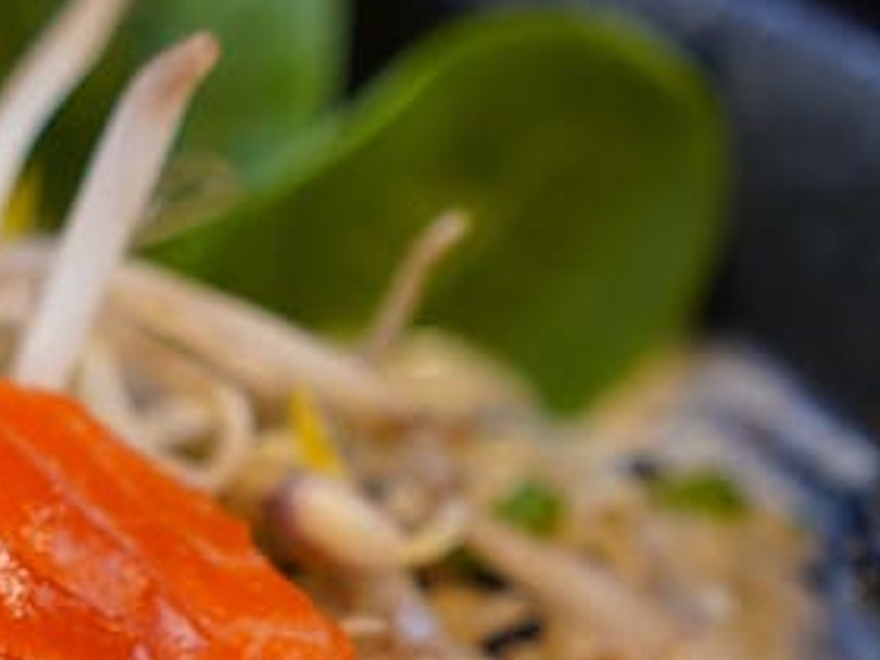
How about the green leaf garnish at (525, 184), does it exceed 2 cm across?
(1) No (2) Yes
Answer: 2
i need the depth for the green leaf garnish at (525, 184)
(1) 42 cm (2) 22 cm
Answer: 1
